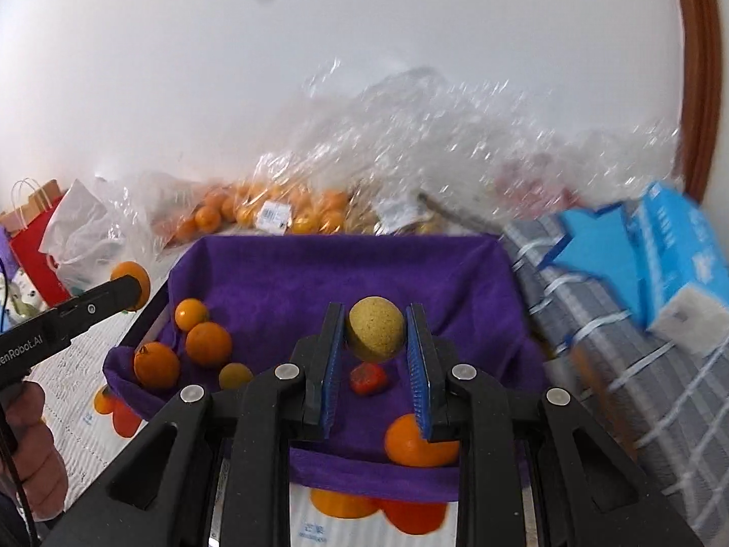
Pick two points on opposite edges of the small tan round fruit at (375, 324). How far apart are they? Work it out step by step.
Real size ≈ 2.5 cm
Opposite edges: (375, 296), (375, 362)
Apparent size = 362 - 296 = 66 px
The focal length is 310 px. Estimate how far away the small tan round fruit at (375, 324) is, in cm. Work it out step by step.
Distance = focal length × real size / apparent size = 310 × 2.5 / 66 = 11.7 cm
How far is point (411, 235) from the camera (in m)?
0.29
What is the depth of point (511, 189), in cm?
33.6
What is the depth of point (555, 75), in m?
0.33
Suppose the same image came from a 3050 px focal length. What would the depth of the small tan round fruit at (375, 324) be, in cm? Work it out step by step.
Distance = focal length × real size / apparent size = 3050 × 2.5 / 66 = 115.5 cm
